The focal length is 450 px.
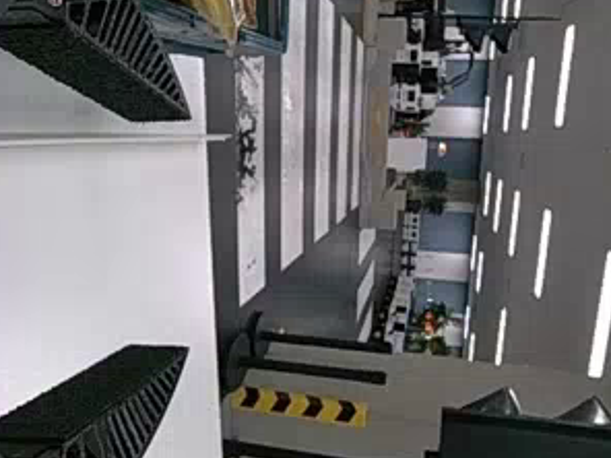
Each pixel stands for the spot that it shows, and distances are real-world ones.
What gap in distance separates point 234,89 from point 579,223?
13.333 ft

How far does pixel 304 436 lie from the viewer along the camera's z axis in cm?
255.1

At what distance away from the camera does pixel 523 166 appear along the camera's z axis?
7721 mm

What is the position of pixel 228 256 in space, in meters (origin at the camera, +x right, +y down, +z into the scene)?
(-0.415, 0.153, 2.494)

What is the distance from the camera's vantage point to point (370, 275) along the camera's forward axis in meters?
8.395

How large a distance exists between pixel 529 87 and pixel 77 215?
343.42 inches

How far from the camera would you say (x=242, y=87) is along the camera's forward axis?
250.6cm

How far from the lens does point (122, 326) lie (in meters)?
0.512

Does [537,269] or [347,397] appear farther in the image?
[537,269]

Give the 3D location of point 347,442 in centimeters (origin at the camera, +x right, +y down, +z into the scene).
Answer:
(24.0, 120.0, 247.9)

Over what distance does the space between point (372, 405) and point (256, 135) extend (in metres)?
1.723

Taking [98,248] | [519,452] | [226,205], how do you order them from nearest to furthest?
1. [98,248]
2. [519,452]
3. [226,205]

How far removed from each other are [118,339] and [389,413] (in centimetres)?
220.8

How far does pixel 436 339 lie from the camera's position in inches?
404.16

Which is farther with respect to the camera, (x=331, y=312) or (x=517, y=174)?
(x=517, y=174)

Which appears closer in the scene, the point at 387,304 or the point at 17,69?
the point at 17,69

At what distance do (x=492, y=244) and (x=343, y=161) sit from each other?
6609mm

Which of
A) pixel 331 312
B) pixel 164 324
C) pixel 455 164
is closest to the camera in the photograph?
pixel 164 324

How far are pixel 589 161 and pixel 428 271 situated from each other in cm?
972.6

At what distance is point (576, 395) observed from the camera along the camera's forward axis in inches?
100.10

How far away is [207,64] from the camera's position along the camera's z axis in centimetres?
212.8

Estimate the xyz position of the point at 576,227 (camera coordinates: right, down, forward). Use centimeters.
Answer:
(301.8, -1.2, 470.3)

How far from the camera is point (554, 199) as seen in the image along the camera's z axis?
5635 mm
